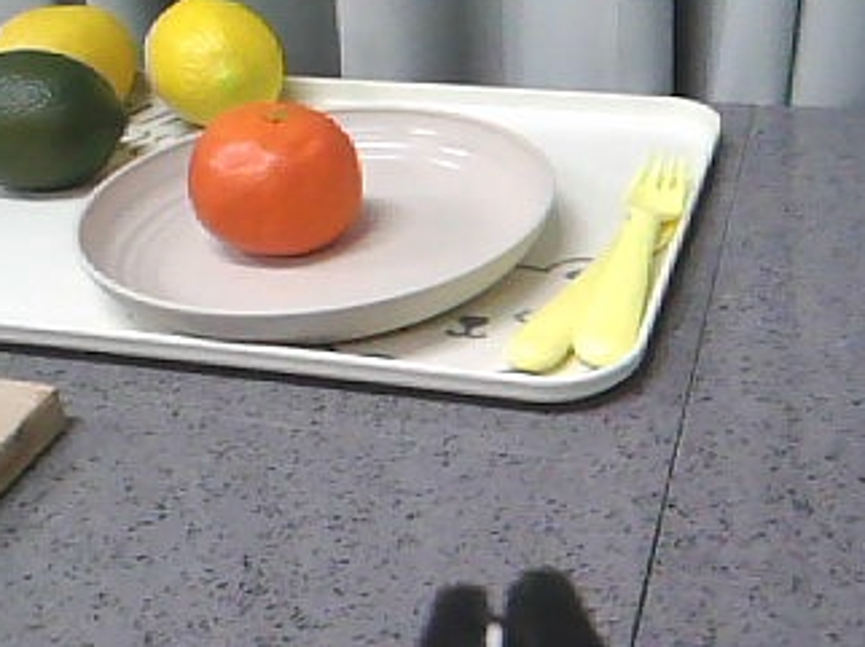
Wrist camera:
The orange located at (272,175) width? In millimetres, please.
69 mm
which one closer to camera, the orange located at (272,175) or the off-white plate?
the orange
Measure how far the orange located at (272,175) and the off-white plate located at (458,189) are from each other. In millimetres, please.
113 mm
